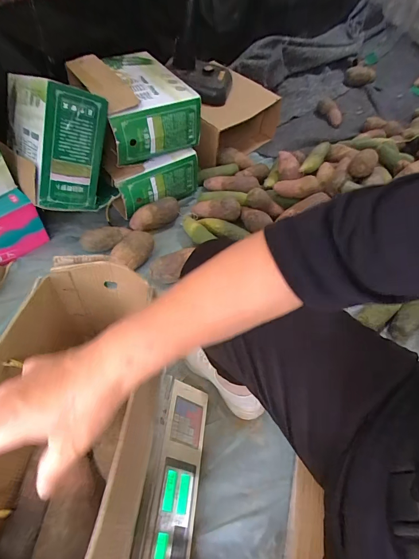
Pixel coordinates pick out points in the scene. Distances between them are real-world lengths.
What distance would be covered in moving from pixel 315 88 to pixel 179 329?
1.871m

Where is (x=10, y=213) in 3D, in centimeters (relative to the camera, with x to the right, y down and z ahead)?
(-48.1, -16.0, 78.7)

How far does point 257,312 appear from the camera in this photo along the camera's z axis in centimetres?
26.9

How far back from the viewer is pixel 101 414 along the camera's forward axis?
0.232 metres

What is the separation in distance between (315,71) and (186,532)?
81.94 inches

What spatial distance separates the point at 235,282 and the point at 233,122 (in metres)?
1.100

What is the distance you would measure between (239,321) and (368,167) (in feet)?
3.012

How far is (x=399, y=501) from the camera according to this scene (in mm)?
263

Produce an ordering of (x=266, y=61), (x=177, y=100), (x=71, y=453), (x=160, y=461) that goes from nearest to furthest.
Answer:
(x=71, y=453), (x=160, y=461), (x=177, y=100), (x=266, y=61)

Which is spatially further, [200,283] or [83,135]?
[83,135]

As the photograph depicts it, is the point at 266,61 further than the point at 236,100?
Yes

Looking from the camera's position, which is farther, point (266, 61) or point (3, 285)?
point (266, 61)

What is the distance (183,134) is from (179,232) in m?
0.280

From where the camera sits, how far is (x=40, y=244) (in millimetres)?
915

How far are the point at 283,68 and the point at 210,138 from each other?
0.965m

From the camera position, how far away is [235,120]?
118.3 centimetres

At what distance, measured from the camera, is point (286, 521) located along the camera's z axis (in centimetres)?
57.8

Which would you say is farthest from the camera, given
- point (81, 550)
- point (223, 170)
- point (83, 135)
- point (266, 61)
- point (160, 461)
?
point (266, 61)

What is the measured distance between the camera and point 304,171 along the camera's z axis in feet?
3.442

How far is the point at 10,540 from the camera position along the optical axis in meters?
0.370

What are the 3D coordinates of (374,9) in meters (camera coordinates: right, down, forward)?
(0.985, -1.613, 1.950)

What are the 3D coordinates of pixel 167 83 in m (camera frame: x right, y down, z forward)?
(-0.116, -0.548, 0.912)

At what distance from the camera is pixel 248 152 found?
4.335 ft
